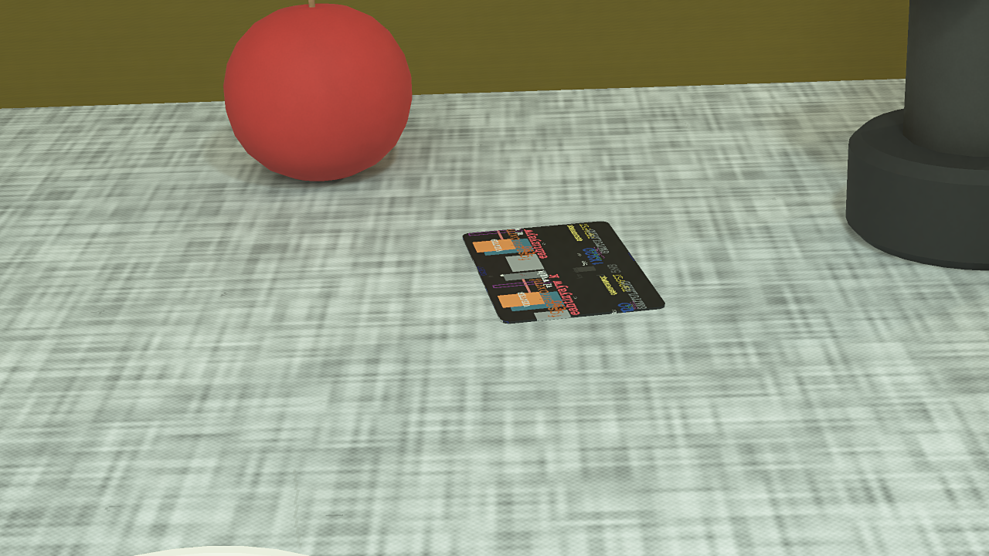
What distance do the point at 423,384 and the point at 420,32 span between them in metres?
0.625

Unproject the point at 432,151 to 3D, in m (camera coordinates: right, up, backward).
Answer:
(-0.026, 0.053, -0.732)

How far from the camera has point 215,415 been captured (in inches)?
19.63

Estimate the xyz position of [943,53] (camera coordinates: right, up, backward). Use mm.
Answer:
(148, 74, -579)

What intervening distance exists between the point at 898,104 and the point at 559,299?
0.886ft

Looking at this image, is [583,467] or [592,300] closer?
[583,467]

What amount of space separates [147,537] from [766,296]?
22.8 cm

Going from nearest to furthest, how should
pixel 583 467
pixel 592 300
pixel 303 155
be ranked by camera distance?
1. pixel 583 467
2. pixel 592 300
3. pixel 303 155

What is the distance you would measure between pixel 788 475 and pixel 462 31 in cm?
69.4

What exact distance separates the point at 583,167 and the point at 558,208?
0.050 meters

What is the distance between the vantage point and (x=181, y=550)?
1.280ft

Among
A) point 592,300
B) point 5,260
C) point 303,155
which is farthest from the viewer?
point 303,155

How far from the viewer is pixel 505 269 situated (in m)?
0.597

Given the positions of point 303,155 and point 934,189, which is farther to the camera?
point 303,155

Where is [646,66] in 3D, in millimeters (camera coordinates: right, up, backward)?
(97, 135, -1116)

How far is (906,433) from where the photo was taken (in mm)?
473

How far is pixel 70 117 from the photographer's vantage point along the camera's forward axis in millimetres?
802

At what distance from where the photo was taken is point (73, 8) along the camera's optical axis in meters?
1.105

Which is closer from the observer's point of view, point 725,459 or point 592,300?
point 725,459

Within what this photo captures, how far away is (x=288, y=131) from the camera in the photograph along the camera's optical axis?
66.4 centimetres

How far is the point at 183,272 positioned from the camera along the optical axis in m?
0.608

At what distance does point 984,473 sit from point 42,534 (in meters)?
0.239

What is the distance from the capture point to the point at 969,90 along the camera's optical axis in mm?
578
